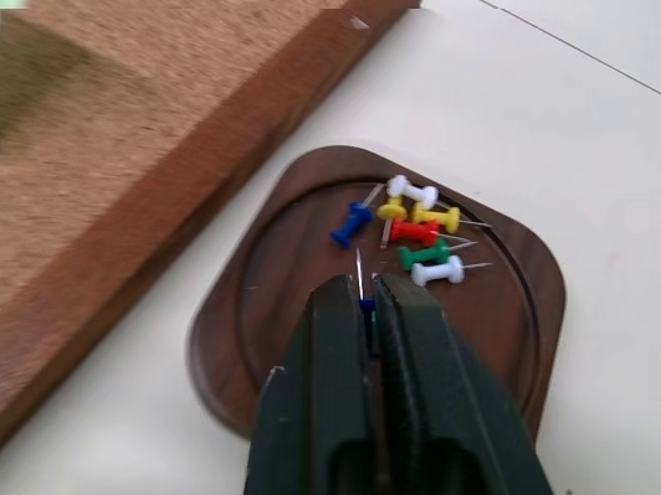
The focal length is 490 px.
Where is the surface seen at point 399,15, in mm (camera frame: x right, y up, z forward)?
(28, 93, 195)

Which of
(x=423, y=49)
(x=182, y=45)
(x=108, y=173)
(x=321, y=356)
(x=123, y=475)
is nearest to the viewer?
(x=321, y=356)

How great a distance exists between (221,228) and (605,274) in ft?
0.417

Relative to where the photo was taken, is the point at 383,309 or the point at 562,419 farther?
the point at 562,419

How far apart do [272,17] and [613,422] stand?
17.0 centimetres

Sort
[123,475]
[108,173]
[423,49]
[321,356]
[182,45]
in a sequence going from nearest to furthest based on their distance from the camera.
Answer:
1. [321,356]
2. [123,475]
3. [108,173]
4. [182,45]
5. [423,49]

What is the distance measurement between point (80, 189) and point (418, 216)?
0.313 feet

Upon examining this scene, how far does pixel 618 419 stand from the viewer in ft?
0.466

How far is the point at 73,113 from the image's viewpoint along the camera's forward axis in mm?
139

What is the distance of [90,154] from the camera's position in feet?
0.440

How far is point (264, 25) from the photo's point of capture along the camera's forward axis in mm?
170

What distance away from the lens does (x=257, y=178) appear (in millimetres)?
153

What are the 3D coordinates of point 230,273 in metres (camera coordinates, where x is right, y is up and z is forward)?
(-0.026, -0.007, 0.128)

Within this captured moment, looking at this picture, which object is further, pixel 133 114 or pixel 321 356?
pixel 133 114

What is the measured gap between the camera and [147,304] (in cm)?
13.0

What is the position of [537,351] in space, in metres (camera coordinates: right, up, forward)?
(0.057, -0.029, 0.137)

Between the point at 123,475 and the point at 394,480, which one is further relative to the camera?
the point at 123,475

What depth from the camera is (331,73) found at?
0.164 meters

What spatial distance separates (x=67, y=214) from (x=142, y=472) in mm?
68

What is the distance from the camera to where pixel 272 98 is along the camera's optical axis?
0.153m

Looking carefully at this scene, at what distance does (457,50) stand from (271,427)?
184 mm

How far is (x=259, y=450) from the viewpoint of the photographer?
0.060 meters

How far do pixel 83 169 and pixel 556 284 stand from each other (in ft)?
0.459
